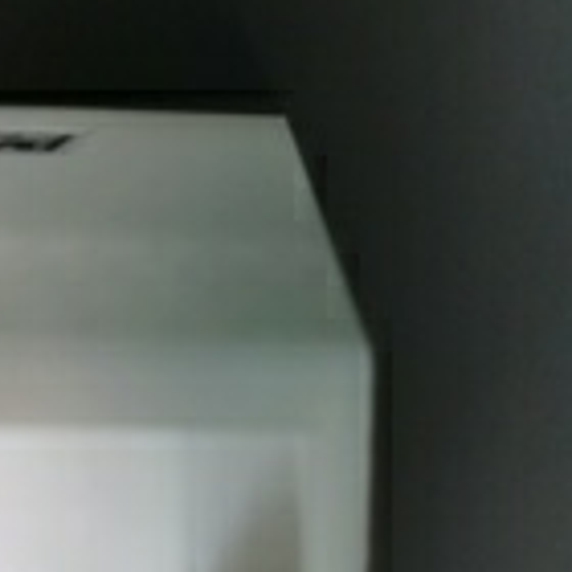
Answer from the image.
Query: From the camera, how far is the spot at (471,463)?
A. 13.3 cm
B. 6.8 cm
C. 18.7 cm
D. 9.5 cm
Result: C
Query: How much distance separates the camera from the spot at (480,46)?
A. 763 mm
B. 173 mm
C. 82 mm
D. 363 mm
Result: B
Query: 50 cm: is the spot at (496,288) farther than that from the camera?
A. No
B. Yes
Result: A
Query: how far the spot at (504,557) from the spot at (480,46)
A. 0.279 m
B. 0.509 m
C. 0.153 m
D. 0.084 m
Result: D
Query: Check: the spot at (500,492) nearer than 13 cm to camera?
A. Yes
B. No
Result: B
